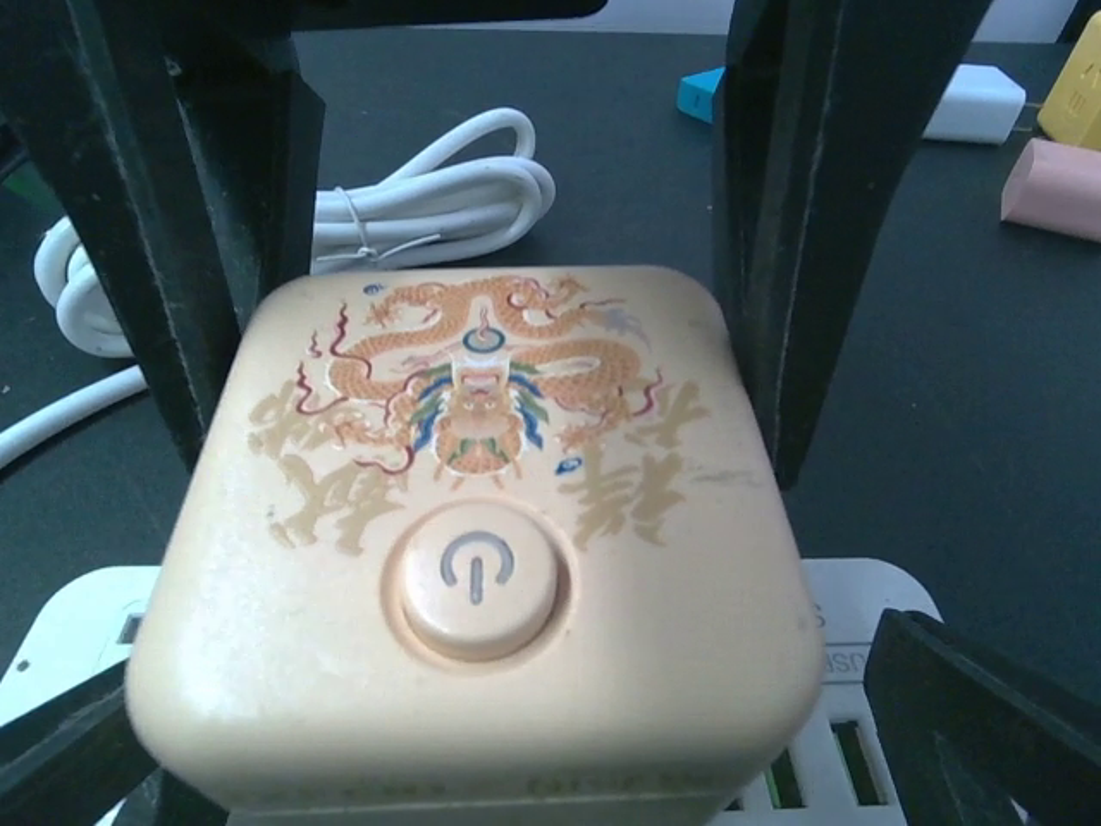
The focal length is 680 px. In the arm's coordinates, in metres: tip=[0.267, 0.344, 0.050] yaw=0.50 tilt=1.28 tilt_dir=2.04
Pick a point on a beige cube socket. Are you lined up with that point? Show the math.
Beige cube socket: pixel (479, 584)
Spot straight below the gripper: (563, 649)
Error right in the image ≈ -0.010 m
Error up in the image ≈ -0.018 m (measured in the arm's xy plane; from this camera angle, the point appears above the landing spot)
Image right, in the arm's axes = (cos(yaw), sin(yaw)) = (cos(0.50), sin(0.50)) = (0.878, 0.479)
Image up, in the arm's axes = (-sin(yaw), cos(yaw)) = (-0.479, 0.878)
Move = error right × image right + error up × image up = -0.010 × (0.878, 0.479) + (-0.018) × (-0.479, 0.878) = (0.000, -0.021) m
New position = tip + move = (0.267, 0.344) + (0.000, -0.021) = (0.267, 0.323) m
Length of the move = √(0.000² + (-0.021)²) = 0.021 m
Lined up (within 0.02 m)? 0.021 ≥ 0.02, so no
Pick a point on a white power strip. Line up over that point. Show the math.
White power strip: pixel (831, 778)
Spot straight below the gripper: (563, 649)
Error right in the image ≈ 0.042 m
Error up in the image ≈ -0.010 m
Image right, in the arm's axes = (cos(yaw), sin(yaw)) = (cos(0.50), sin(0.50)) = (0.878, 0.479)
Image up, in the arm's axes = (-sin(yaw), cos(yaw)) = (-0.479, 0.878)
Move = error right × image right + error up × image up = 0.042 × (0.878, 0.479) + (-0.010) × (-0.479, 0.878) = (0.042, 0.011) m
New position = tip + move = (0.267, 0.344) + (0.042, 0.011) = (0.309, 0.355) m
Length of the move = √(0.042² + 0.011²) = 0.043 m
Lined up already (within 0.02 m)? 0.043 ≥ 0.02, so no
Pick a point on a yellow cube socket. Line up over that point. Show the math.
Yellow cube socket: pixel (1072, 107)
Spot straight below the gripper: (563, 649)
Error right in the image ≈ 0.269 m
Error up in the image ≈ 0.318 m
Image right, in the arm's axes = (cos(yaw), sin(yaw)) = (cos(0.50), sin(0.50)) = (0.878, 0.479)
Image up, in the arm's axes = (-sin(yaw), cos(yaw)) = (-0.479, 0.878)
Move = error right × image right + error up × image up = 0.269 × (0.878, 0.479) + 0.318 × (-0.479, 0.878) = (0.084, 0.408) m
New position = tip + move = (0.267, 0.344) + (0.084, 0.408) = (0.351, 0.752) m
Length of the move = √(0.084² + 0.408²) = 0.417 m
Lined up already (within 0.02 m)? 0.417 ≥ 0.02, so no
